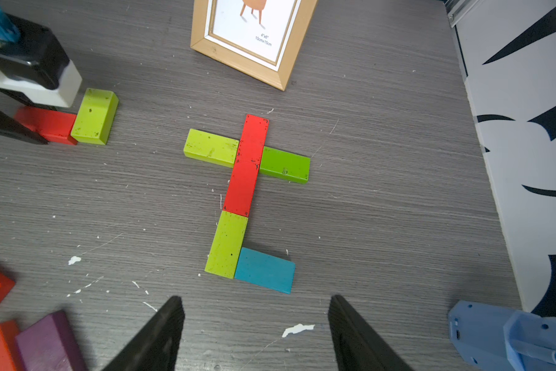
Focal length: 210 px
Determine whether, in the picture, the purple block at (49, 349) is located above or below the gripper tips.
The purple block at (49, 349) appears below the gripper tips in the picture.

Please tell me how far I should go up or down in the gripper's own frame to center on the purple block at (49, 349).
That's 0.101m down, gripper frame.

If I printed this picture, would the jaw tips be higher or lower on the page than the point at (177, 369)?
The jaw tips are higher in the picture.

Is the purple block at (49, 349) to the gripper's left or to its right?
The answer is left.

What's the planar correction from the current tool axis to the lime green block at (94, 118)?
Move 0.188m left and 0.047m up.

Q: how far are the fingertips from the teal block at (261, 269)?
0.115m in a straight line.

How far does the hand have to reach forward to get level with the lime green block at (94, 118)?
About 0.177m along the axis.

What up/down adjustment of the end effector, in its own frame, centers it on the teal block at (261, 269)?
Shift 0.073m down.

